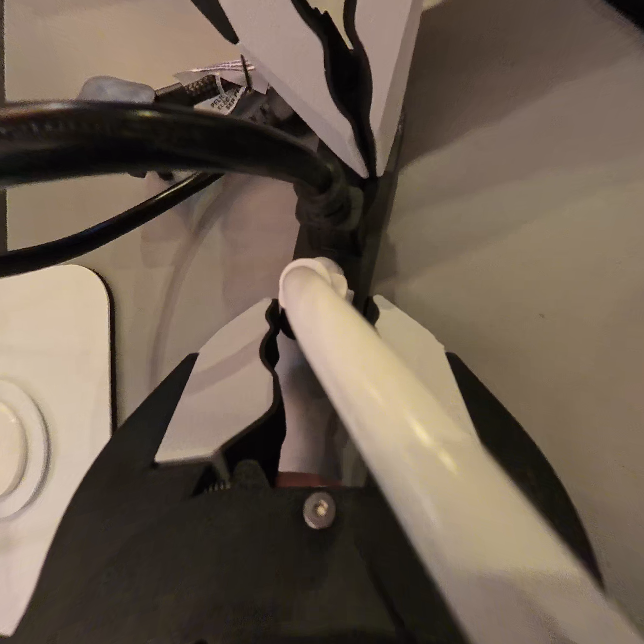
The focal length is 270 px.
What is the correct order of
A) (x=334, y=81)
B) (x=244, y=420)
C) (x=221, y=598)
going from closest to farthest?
(x=221, y=598) < (x=244, y=420) < (x=334, y=81)

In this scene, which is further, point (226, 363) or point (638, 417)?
point (638, 417)

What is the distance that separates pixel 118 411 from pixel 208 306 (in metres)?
0.088

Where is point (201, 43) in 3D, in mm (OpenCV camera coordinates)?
(-76, -174, 169)

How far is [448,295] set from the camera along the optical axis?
13.9 cm

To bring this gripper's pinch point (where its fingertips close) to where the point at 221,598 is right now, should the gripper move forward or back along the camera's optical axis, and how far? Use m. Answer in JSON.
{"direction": "back", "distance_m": 0.103}

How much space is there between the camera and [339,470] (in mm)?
144

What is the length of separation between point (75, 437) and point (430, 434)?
214 mm

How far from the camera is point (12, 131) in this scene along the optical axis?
0.032 meters

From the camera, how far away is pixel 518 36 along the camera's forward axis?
0.138m

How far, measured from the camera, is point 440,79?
14.4cm

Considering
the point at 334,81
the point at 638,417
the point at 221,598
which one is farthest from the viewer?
the point at 638,417

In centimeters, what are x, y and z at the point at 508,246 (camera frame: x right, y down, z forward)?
(9.4, -3.8, 13.5)

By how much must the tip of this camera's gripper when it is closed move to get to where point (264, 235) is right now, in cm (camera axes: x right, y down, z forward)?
(-3.4, -3.9, 1.5)

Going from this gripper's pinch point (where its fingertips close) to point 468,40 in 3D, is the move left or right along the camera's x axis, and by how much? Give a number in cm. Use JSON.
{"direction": "right", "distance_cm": 7.7}

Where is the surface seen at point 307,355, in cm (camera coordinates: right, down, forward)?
(-0.4, 0.8, 6.7)

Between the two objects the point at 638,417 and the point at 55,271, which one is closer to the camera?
the point at 638,417

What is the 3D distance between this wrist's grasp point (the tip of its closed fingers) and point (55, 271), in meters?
0.177

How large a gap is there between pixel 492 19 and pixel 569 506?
8.53 inches

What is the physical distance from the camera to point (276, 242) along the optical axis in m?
0.156

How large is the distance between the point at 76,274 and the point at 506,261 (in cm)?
25.2

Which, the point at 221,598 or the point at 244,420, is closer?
the point at 221,598

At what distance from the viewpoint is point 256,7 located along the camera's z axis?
0.247ft

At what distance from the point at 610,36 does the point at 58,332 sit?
1.127 ft

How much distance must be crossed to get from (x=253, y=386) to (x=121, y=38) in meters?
0.255

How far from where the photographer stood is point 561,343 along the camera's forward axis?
130 millimetres

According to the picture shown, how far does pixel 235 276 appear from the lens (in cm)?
15.9
